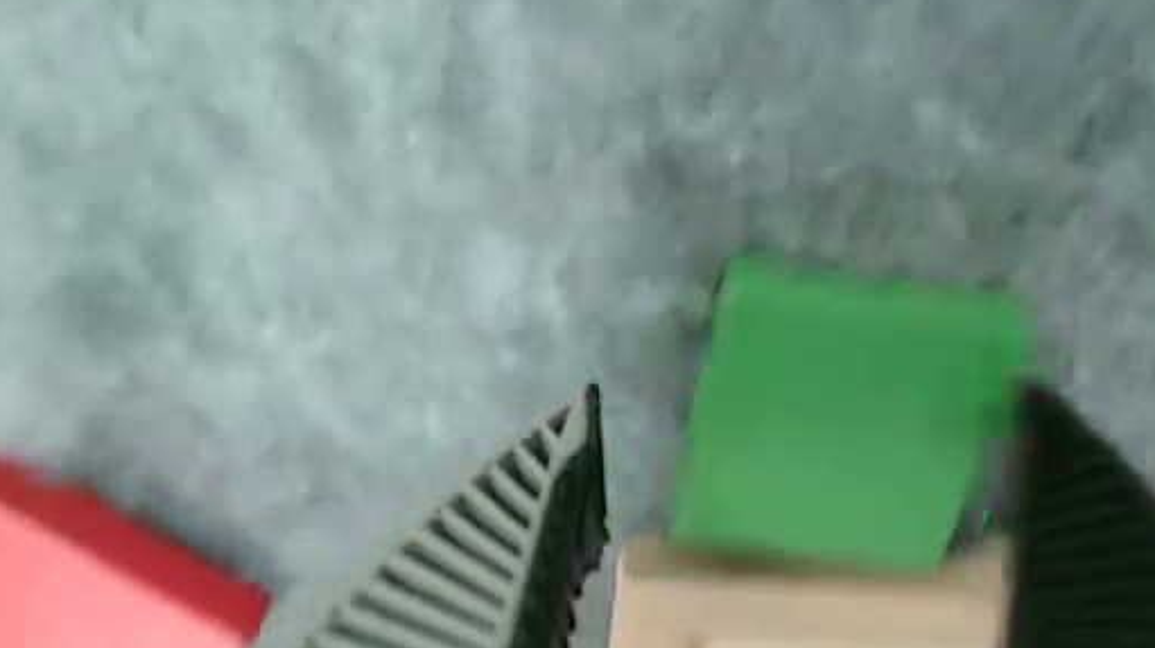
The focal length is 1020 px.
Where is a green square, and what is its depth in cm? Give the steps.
Pixel: (855, 396)
Endpoints: (694, 398), (991, 439)
Size in pixels = √((991 - 694)² + (439 - 398)²) = 300 px
Physical size ≈ 3.7 cm
Distance from the camera = focal length · physical size / size in pixels = 1020 · 3.7 / 300 = 12.6 cm
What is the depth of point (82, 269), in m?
0.120
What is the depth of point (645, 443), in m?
0.134
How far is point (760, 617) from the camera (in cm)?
13.8
